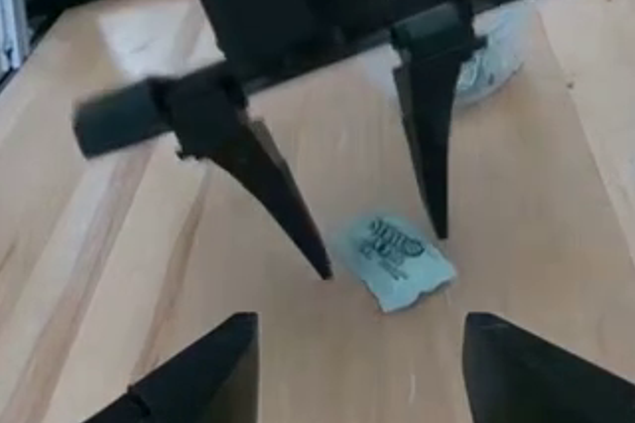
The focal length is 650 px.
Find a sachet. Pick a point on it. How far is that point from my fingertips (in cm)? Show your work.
Where the fingertips would meet: at (358, 340), depth ≈ 10.9 cm
Sachet: at (397, 259), depth ≈ 27.1 cm
Forward = object depth - fingertip depth = 27.1 - 10.9 = 16.2 cm
Right of the fingertips ≈ 3.2 cm
Down from the fingertips ≈ -0.6 cm
Straight-line distance = sqrt(forward^2 + right^2 + down^2) = sqrt(16.2^2 + 3.2^2 + (-0.6)^2) = 16.5 cm
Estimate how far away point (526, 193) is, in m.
0.28
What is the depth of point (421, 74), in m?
0.24
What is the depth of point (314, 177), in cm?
32.9
